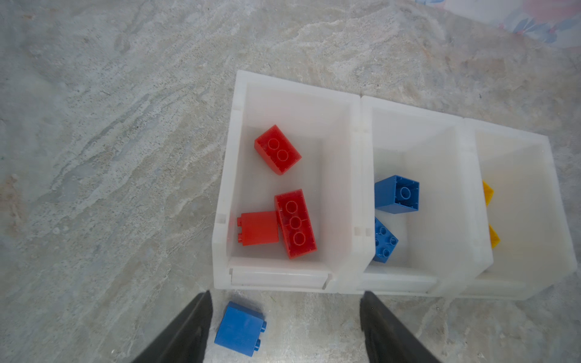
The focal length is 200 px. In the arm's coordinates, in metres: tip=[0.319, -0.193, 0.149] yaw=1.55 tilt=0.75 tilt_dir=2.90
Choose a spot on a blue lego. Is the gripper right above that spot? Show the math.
Blue lego: pixel (243, 324)
Where the gripper would land: (266, 271)
Gap right in the picture ≈ -0.018 m
Gap up in the picture ≈ -0.047 m
Picture right, in the arm's axes = (cos(yaw), sin(yaw)) = (cos(1.55), sin(1.55)) = (0.021, 1.000)
Picture up, in the arm's axes = (-sin(yaw), cos(yaw)) = (-1.000, 0.021)
Move = gap right × picture right + gap up × picture up = -0.018 × (0.021, 1.000) + (-0.047) × (-1.000, 0.021) = (0.047, -0.019) m
Goal = tip + move = (0.319, -0.193) + (0.047, -0.019) = (0.366, -0.212) m
Distance to move = √(0.047² + (-0.019)²) = 0.051 m
Lined up (within 0.02 m)? 0.051 ≥ 0.02, so no
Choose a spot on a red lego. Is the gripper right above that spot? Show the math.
Red lego: pixel (273, 145)
Where the gripper would land: (266, 271)
Gap right in the picture ≈ 0.007 m
Gap up in the picture ≈ 0.124 m
Picture right, in the arm's axes = (cos(yaw), sin(yaw)) = (cos(1.55), sin(1.55)) = (0.021, 1.000)
Picture up, in the arm's axes = (-sin(yaw), cos(yaw)) = (-1.000, 0.021)
Move = gap right × picture right + gap up × picture up = 0.007 × (0.021, 1.000) + 0.124 × (-1.000, 0.021) = (-0.124, 0.010) m
Goal = tip + move = (0.319, -0.193) + (-0.124, 0.010) = (0.195, -0.183) m
Distance to move = √((-0.124)² + 0.010²) = 0.124 m
Lined up (within 0.02 m)? 0.124 ≥ 0.02, so no
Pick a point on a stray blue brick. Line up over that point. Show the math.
Stray blue brick: pixel (386, 241)
Where the gripper would land: (266, 271)
Gap right in the picture ≈ 0.138 m
Gap up in the picture ≈ 0.024 m
Picture right, in the arm's axes = (cos(yaw), sin(yaw)) = (cos(1.55), sin(1.55)) = (0.021, 1.000)
Picture up, in the arm's axes = (-sin(yaw), cos(yaw)) = (-1.000, 0.021)
Move = gap right × picture right + gap up × picture up = 0.138 × (0.021, 1.000) + 0.024 × (-1.000, 0.021) = (-0.021, 0.139) m
Goal = tip + move = (0.319, -0.193) + (-0.021, 0.139) = (0.298, -0.054) m
Distance to move = √((-0.021)² + 0.139²) = 0.141 m
Lined up before moving (within 0.02 m)? 0.141 ≥ 0.02, so no
